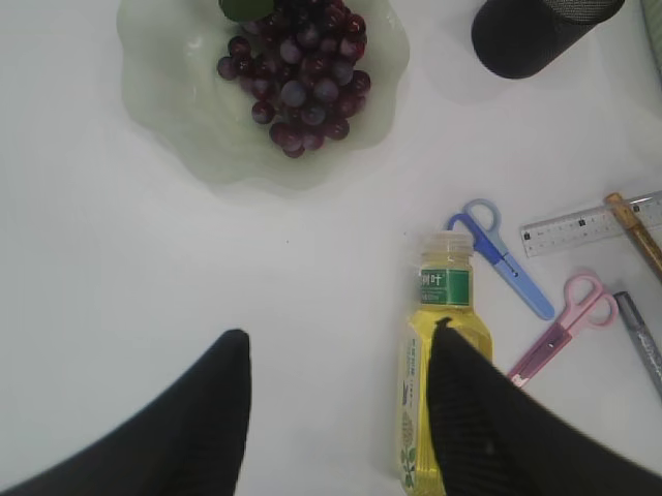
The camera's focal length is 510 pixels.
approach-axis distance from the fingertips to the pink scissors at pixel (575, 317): 29 centimetres
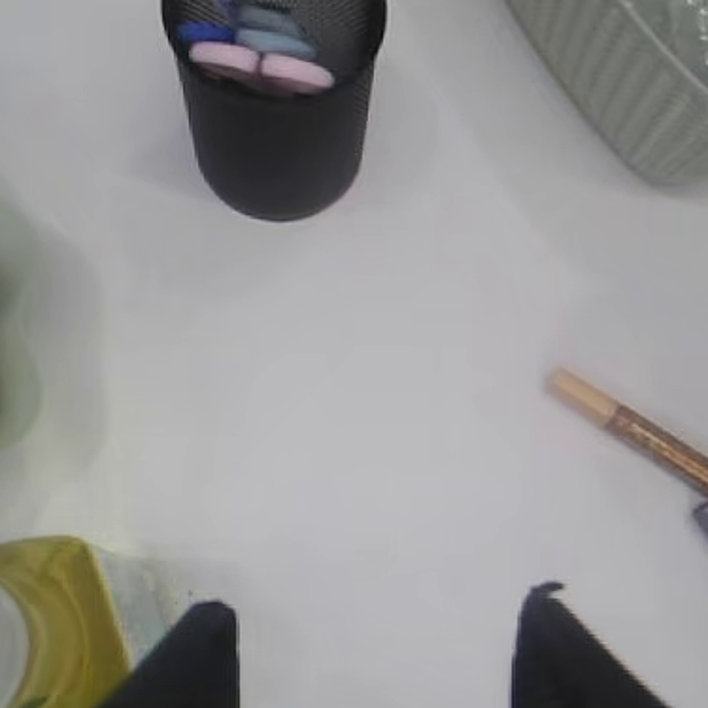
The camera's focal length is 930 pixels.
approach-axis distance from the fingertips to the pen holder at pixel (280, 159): 29 centimetres
